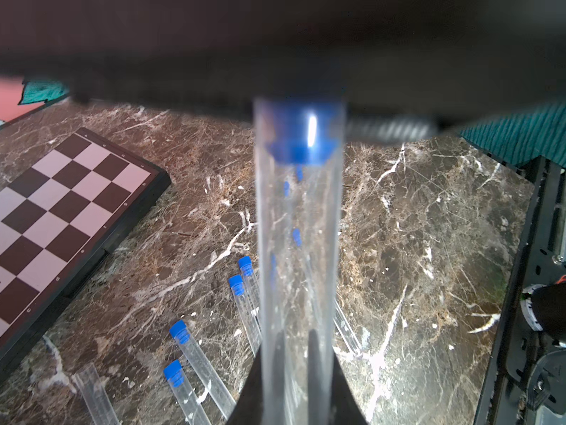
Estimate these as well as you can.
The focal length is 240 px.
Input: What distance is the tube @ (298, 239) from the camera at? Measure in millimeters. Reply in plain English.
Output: The depth is 67 millimeters.
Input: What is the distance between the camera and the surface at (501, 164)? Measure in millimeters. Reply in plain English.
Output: 427 millimeters.
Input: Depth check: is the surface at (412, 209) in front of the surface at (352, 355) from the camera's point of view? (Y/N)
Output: N
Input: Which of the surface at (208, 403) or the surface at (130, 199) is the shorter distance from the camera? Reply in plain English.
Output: The surface at (208, 403) is closer.
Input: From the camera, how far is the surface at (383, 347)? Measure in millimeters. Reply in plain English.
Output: Looks like 282 millimeters.
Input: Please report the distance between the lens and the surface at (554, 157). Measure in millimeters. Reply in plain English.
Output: Depth: 431 millimeters.
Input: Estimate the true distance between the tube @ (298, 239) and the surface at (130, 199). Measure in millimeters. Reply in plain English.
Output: It comes to 309 millimeters.
